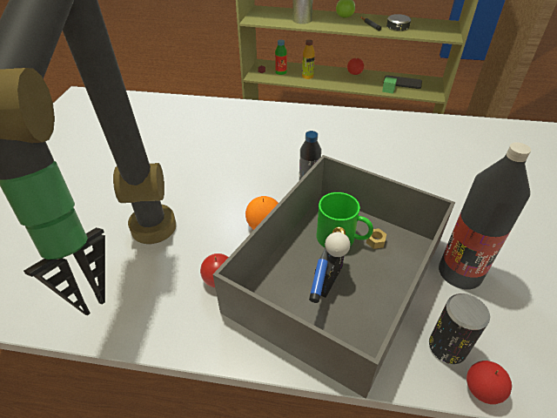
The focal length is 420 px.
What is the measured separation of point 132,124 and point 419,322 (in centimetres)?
63.3

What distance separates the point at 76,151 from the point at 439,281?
100.0 centimetres

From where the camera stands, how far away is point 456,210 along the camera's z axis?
0.989 m

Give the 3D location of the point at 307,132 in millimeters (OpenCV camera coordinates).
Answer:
(68, -178, 973)

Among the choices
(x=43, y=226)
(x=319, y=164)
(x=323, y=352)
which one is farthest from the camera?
(x=319, y=164)

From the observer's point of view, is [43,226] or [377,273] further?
[377,273]

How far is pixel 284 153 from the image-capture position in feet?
3.793

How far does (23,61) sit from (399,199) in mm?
715

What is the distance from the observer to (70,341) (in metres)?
0.752

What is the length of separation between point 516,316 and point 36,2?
900 millimetres

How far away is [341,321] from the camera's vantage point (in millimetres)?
774

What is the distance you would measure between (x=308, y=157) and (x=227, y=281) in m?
0.407

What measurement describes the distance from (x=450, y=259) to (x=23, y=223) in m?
0.714

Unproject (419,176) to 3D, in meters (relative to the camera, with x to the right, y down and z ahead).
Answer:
(0.368, -0.085, 1.081)

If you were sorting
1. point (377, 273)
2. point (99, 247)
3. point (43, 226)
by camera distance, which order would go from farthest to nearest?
point (377, 273)
point (99, 247)
point (43, 226)

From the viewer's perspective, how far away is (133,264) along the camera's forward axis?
87.9 cm

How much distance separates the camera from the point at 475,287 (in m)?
0.828

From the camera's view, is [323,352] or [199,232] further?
[199,232]

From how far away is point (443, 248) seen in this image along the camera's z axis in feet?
2.966

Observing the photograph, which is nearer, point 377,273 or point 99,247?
point 99,247

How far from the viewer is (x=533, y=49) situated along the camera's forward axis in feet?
4.938

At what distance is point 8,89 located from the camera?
405mm

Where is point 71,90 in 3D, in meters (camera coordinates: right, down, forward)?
(-0.709, -0.407, 1.426)
